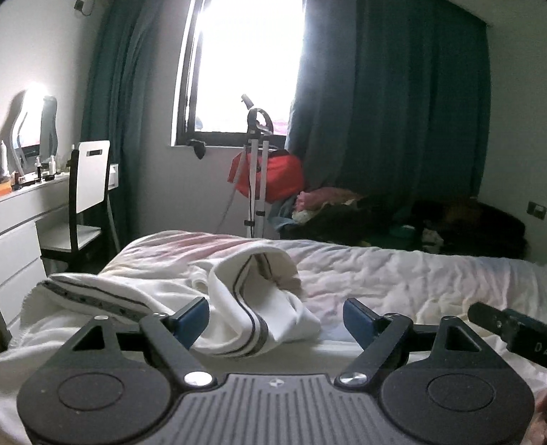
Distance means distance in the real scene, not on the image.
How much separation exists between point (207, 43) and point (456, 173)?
2118 mm

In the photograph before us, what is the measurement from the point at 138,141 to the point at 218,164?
61.9 centimetres

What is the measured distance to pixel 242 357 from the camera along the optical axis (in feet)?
1.12

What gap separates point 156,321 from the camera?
0.09 meters

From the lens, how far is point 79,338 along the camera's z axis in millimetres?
68

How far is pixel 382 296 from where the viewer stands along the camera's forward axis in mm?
554

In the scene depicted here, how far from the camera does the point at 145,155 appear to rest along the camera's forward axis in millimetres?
1735

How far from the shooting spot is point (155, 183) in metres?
1.78

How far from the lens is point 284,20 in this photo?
154.4 cm

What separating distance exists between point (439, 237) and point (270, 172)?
1.08 m

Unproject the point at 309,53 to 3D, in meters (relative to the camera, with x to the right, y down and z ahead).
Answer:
(0.225, -1.084, 1.450)

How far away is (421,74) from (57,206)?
238.1 centimetres

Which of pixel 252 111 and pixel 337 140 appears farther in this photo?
pixel 337 140

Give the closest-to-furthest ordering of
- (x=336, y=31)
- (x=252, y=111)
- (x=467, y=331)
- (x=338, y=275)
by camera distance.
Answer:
(x=467, y=331), (x=338, y=275), (x=252, y=111), (x=336, y=31)

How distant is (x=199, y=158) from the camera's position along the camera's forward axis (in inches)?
68.62

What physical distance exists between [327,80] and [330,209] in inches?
33.80

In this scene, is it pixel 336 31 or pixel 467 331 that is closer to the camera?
pixel 467 331

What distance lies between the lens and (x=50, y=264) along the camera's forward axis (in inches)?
49.36

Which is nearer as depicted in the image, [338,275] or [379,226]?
[338,275]

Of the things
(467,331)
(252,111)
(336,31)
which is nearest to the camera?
(467,331)

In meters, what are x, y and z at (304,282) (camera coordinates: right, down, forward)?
(0.069, 0.136, 0.591)

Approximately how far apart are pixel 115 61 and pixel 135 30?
0.892 ft

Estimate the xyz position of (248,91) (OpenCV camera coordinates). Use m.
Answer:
(-0.180, -0.929, 1.729)
